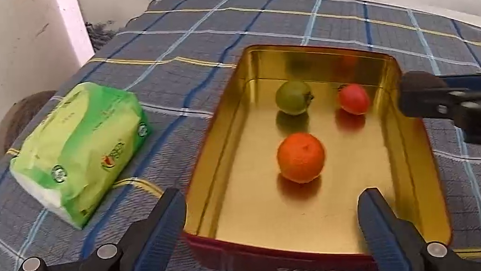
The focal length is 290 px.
Using top-left origin pixel coordinates, which of the red fruit at (353, 97) or the green tissue pack has the minimum vertical coordinate?
Answer:
the red fruit
Which way should the green tissue pack slide to get closer to the centre of the photo, right or left?
Answer:
right
Imagine showing someone this image flipped left-to-right; which object would they see farther left, the green fruit at (293, 97) or the green tissue pack?
Answer:
the green fruit
Does the red fruit at (353, 97) lie within pixel columns 0 to width / 2?
Answer:
no
Ranking the objects by how close they appear to the image's bottom edge, closest first, does the red fruit at (353, 97) rank above the green tissue pack?
Answer:
no
If the green tissue pack rested centered on top of the green fruit at (293, 97), would it hide the green fruit at (293, 97) from a camera looking straight down?
Answer:
yes
